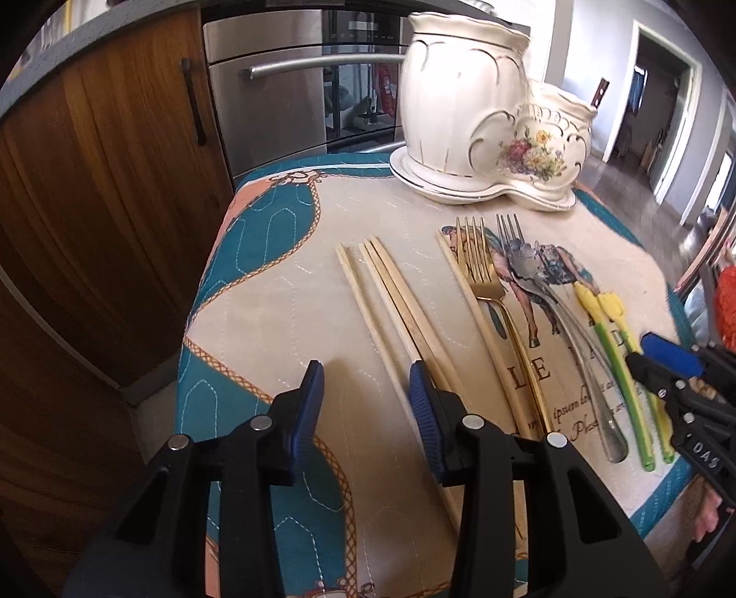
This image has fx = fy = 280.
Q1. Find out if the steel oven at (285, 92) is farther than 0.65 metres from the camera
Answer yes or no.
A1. No

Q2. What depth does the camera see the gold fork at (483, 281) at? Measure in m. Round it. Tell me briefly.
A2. Seen from the camera, the gold fork at (483, 281) lies at a depth of 0.17 metres.

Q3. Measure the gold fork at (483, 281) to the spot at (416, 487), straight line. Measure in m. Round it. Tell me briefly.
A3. The distance separating the gold fork at (483, 281) and the spot at (416, 487) is roughly 0.13 metres.

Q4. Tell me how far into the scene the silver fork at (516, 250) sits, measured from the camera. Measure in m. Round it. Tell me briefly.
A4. The z-distance from the camera to the silver fork at (516, 250) is 0.18 metres.

